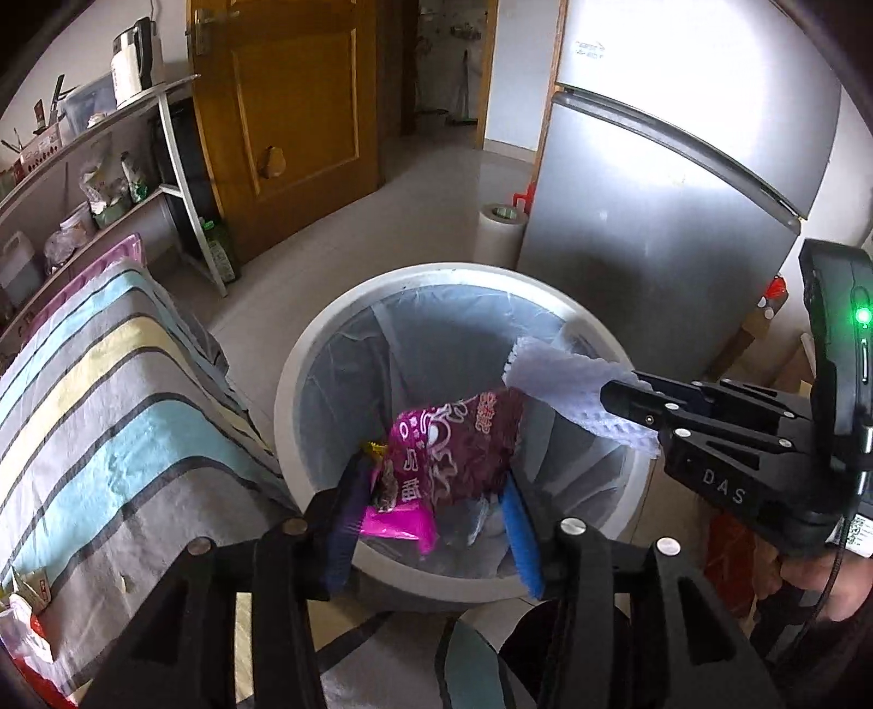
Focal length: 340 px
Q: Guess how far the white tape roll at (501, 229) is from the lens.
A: 768 millimetres
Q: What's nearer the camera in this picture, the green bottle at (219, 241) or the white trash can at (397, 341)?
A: the white trash can
